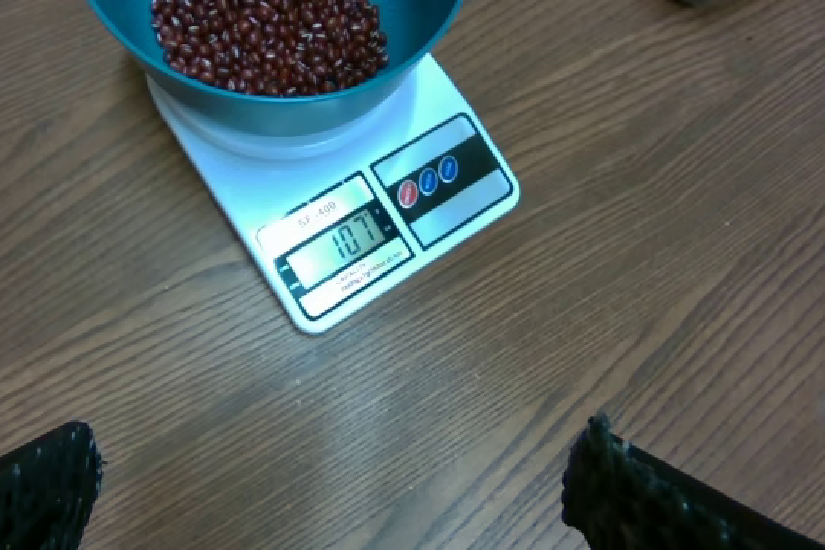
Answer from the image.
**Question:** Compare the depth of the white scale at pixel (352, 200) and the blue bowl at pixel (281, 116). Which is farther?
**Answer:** The white scale.

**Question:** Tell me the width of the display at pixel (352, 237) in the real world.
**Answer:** Around 0.8 inches.

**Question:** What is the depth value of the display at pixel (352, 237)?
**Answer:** Around 10.5 inches.

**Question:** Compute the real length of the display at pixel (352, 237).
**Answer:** Around 2.0 inches.

